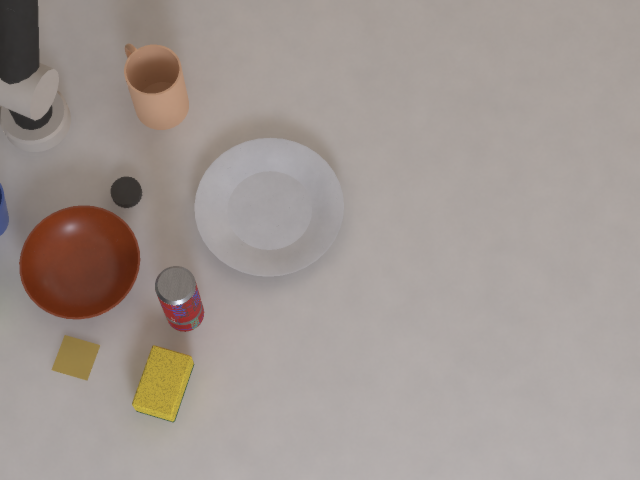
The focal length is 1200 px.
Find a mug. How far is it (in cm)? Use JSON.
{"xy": [156, 77], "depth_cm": 178.1}
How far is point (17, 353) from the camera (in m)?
1.656
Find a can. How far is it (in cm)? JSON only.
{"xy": [179, 298], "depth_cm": 154.4}
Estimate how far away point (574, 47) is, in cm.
182.4
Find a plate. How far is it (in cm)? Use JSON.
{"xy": [269, 207], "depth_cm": 172.8}
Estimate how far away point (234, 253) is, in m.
1.693
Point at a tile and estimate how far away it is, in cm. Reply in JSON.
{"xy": [76, 357], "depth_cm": 165.1}
